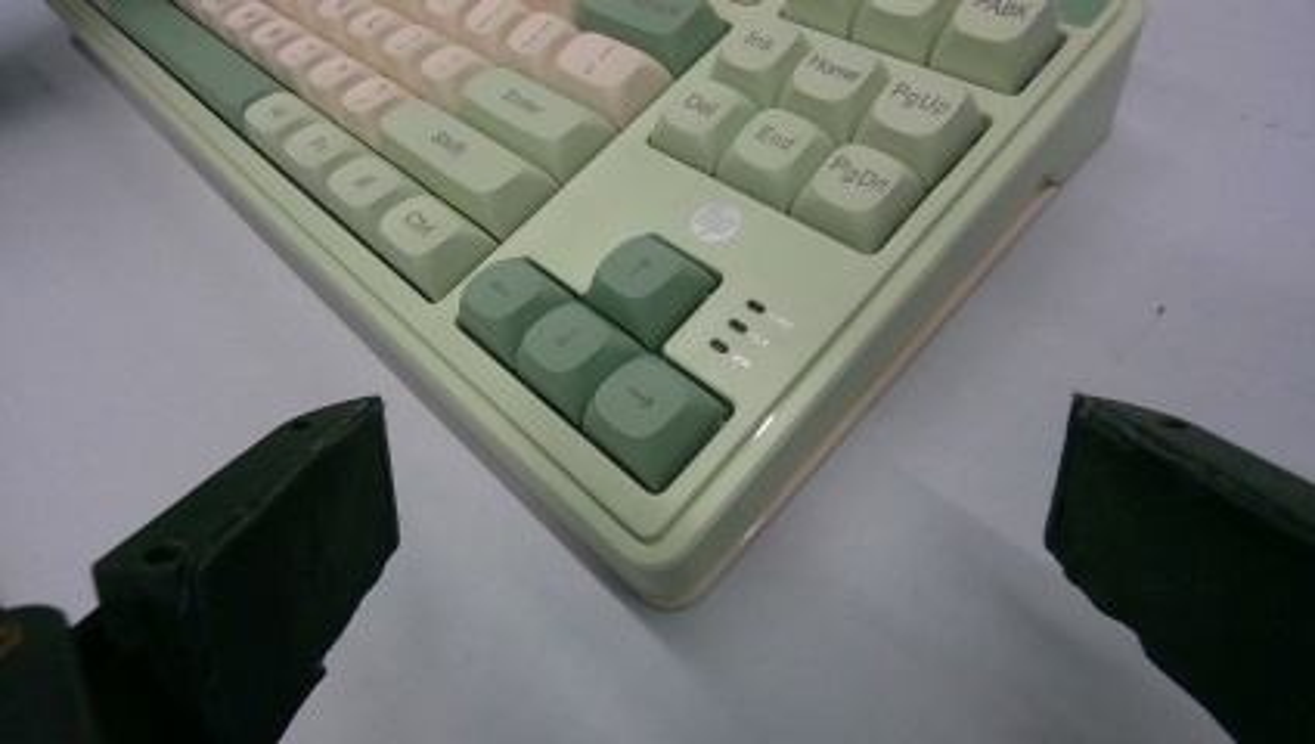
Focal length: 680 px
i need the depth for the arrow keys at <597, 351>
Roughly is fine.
about 11 cm
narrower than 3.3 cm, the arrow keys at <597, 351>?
yep
